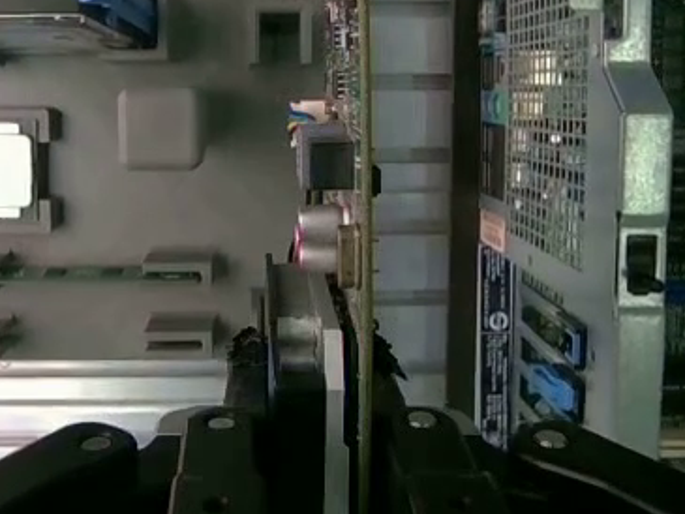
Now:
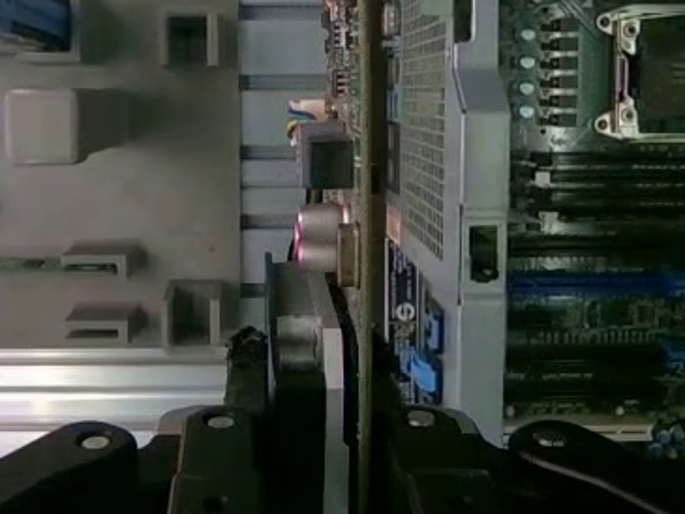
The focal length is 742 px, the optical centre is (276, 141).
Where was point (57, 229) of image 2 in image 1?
[133, 235]
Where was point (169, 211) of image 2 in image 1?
[251, 216]
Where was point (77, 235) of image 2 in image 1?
[155, 241]
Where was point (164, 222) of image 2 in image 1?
[245, 227]
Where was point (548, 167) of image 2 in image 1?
hidden
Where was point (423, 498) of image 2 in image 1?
on the gripper
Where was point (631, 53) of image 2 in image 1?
out of view
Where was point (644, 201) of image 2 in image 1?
out of view
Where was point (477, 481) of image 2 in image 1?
on the gripper
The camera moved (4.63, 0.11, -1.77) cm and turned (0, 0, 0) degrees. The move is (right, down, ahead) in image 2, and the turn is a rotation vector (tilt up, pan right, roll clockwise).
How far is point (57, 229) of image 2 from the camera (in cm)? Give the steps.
In image 1: (133, 235)
Lens distortion: small
Corrected for the turn = (133, 235) rotated by (0, 0, 0) degrees = (133, 235)
Parallax in x = 133 - 57 = 76 px
Pixels from centre = 133 - 276 = -143 px
Depth = (focal length × move right - pixels from centre × move ahead) / parallax = (742 × 4.63 - (-143) × (-1.77)) / 76 = (3435.46 - 253.11) / 76 = 3182.35 / 76 = 41.9 cm
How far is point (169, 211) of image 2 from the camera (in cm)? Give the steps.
In image 1: (251, 216)
Lens distortion: small
Corrected for the turn = (251, 216) rotated by (0, 0, 0) degrees = (251, 216)
Parallax in x = 251 - 169 = 82 px
Pixels from centre = 251 - 276 = -25 px
Depth = (focal length × move right - pixels from centre × move ahead) / parallax = (742 × 4.63 - (-25) × (-1.77)) / 82 = (3435.46 - 44.25) / 82 = 3391.21 / 82 = 41.4 cm
